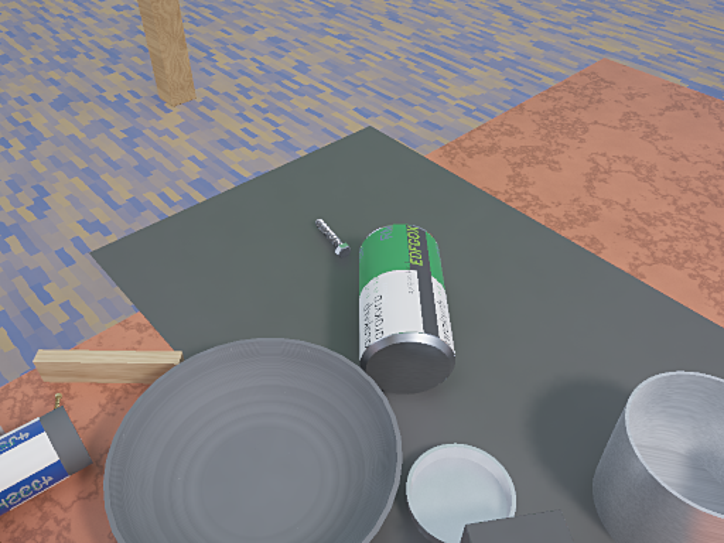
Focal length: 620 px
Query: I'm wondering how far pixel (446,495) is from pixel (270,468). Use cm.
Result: 11 centimeters
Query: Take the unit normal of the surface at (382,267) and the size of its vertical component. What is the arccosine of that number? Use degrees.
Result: 30°
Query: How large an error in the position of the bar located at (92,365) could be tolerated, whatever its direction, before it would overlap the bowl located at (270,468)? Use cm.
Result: 2 centimeters
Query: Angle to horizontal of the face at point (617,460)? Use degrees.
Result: 89°
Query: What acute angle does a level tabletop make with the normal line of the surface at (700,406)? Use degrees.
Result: 1°
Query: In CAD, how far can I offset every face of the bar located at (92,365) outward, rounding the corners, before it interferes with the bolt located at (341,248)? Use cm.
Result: 17 centimeters
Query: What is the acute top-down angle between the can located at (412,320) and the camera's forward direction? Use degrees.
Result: 1°
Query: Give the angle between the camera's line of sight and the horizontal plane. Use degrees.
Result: 43°
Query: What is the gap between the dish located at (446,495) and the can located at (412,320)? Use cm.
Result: 5 centimeters
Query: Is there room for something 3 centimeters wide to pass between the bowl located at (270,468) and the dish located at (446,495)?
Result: no
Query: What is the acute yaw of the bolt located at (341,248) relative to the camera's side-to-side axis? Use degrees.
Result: 59°
